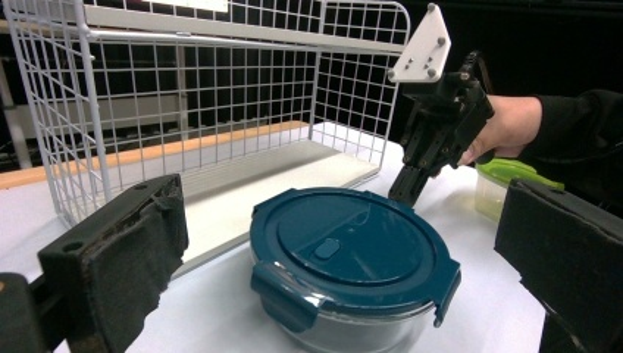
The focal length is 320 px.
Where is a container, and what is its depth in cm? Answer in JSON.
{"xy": [356, 269], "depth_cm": 20.1}
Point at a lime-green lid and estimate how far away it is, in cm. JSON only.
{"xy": [503, 169], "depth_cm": 44.1}
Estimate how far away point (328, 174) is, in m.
0.470
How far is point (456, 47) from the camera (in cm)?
115.3
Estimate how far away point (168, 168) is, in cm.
44.4
